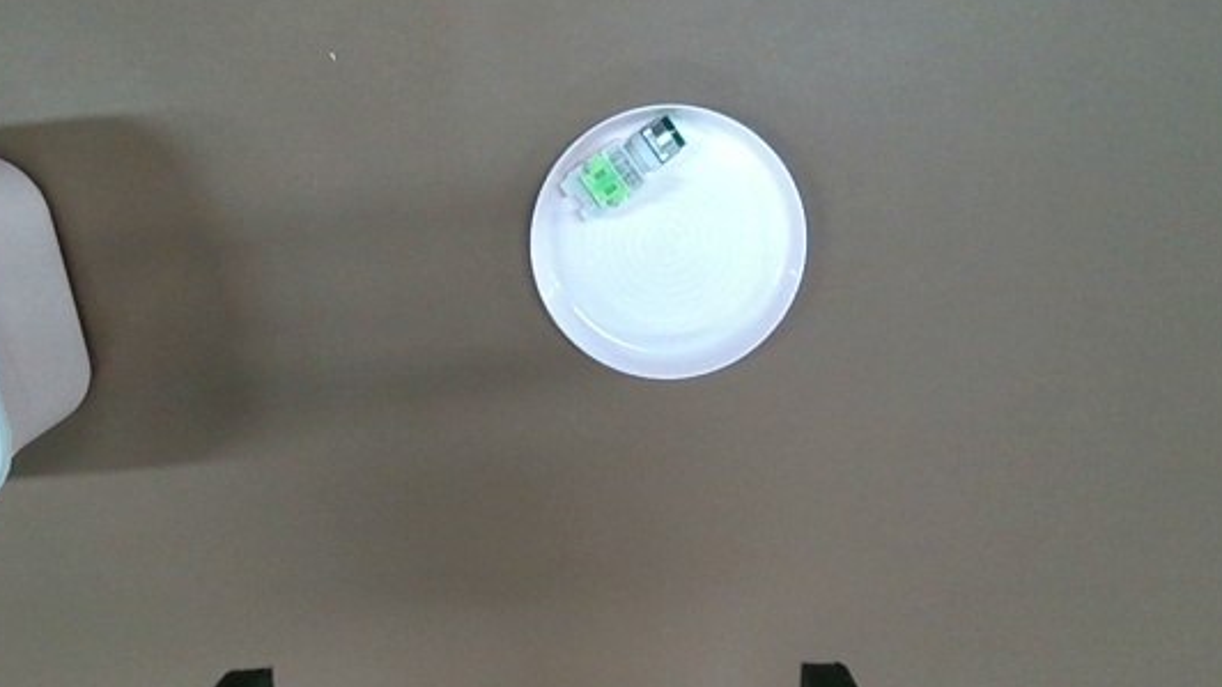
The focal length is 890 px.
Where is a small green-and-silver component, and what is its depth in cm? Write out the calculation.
Position in the image: (609, 178)
Endpoints: (578, 200), (679, 133)
Apparent span = sqrt((679 - 578)**2 + (200 - 133)**2) = 121 px
Actual span ~ 7.8 cm
Distance from the camera = focal length * actual span / apparent span = 890 * 7.8 / 121 = 57.4 cm
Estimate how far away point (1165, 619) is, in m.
0.67
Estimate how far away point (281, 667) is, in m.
0.72
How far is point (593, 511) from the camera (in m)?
0.67
